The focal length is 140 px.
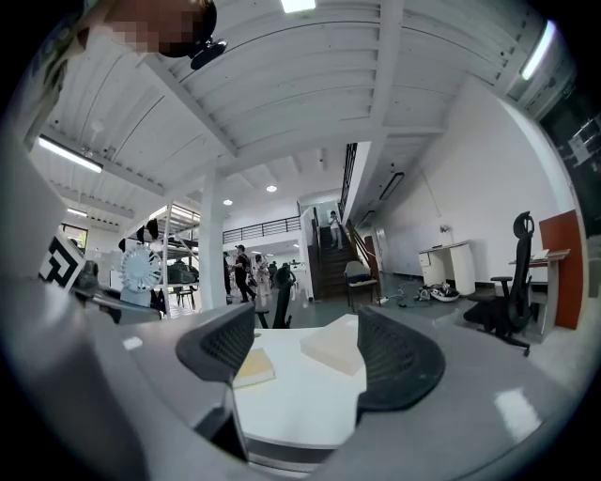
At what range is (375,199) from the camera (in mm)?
4219

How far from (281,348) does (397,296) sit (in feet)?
8.55

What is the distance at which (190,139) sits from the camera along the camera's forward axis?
1405 millimetres

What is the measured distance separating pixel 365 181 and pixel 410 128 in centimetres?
144.5

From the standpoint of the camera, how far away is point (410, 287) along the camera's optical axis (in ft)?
8.34

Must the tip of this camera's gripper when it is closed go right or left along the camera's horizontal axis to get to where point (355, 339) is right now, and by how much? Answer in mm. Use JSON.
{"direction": "right", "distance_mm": 187}

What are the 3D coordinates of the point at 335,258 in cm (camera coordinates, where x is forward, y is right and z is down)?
(437.9, 99.2, 74.5)

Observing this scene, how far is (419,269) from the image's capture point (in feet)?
9.59

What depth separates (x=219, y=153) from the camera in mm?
1816

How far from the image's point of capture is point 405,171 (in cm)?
275.4

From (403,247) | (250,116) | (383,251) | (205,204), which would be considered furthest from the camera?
(383,251)

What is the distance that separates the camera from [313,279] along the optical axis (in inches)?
127.13

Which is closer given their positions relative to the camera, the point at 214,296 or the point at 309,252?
the point at 214,296

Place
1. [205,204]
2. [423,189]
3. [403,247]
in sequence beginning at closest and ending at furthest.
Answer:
[205,204] → [423,189] → [403,247]

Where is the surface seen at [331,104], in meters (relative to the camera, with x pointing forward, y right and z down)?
(1.331, 0.332, -1.580)

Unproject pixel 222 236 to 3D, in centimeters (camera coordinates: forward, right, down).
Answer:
(179.3, -113.9, 1.3)

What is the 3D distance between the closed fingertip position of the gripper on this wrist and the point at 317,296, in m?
3.40

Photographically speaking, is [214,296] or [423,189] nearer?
[214,296]

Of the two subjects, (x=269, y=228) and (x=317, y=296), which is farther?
(x=269, y=228)

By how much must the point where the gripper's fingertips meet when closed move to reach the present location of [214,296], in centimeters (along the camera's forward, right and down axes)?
(134.2, -106.8, 67.9)

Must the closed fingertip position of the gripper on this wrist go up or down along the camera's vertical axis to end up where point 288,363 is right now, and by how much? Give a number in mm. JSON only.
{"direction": "down", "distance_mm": 397}

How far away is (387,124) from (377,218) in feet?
12.76

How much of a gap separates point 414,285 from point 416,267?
2.263ft

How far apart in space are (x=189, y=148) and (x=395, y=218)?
507.3 cm

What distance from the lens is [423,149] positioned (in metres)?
1.99

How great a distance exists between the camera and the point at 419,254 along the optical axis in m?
2.14

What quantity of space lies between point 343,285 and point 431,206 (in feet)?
8.87
